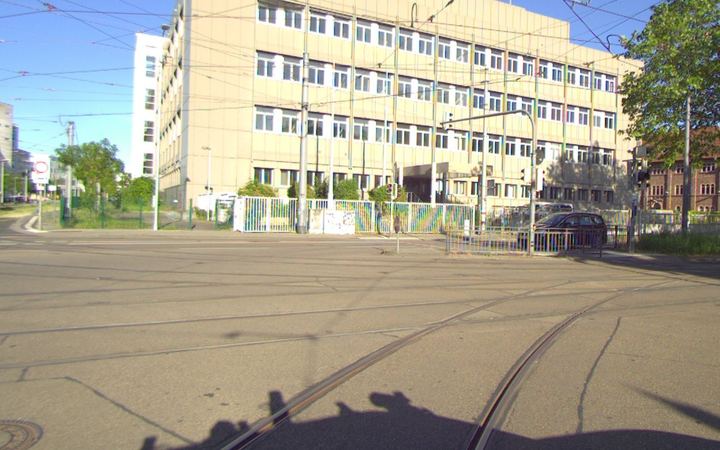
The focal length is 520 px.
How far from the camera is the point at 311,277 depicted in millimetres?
11023

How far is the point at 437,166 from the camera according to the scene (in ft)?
147

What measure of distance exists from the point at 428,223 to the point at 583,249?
1573 centimetres

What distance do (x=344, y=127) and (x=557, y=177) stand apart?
1109 inches

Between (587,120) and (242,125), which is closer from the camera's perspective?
(242,125)

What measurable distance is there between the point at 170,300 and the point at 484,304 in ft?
15.9

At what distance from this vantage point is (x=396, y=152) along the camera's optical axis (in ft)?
173

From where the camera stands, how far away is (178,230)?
2556 centimetres

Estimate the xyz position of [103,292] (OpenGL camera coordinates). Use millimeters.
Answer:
(-3978, -1003, -8620)

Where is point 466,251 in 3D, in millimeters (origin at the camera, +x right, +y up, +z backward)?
(3596, -869, -17369)

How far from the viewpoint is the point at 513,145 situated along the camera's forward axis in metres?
59.2

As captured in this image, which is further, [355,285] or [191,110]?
[191,110]

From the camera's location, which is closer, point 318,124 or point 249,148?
point 249,148

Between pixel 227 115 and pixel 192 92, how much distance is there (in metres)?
3.29

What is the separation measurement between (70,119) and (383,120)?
22.6 meters

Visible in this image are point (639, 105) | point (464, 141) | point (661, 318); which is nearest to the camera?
point (661, 318)

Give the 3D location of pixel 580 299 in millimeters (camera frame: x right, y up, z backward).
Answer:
(3861, -1260, -8876)

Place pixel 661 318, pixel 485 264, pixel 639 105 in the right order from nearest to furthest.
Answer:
1. pixel 661 318
2. pixel 485 264
3. pixel 639 105

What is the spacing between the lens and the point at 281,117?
5287 cm

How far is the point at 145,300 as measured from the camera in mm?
8016

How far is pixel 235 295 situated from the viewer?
28.1 feet

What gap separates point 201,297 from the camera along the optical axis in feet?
27.8

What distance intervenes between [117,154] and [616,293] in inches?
1221
